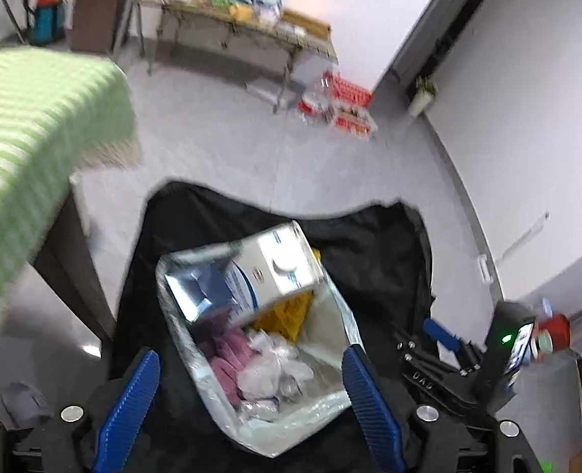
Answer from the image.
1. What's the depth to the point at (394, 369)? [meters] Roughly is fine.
Roughly 0.44 meters.
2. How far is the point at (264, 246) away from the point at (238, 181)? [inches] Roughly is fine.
The distance is about 39 inches.
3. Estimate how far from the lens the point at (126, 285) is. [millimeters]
Its depth is about 461 millimeters.
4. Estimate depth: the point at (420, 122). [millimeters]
I'd say 3015 millimeters.
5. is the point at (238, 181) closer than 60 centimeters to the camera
No.
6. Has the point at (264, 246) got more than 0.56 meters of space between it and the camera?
No.
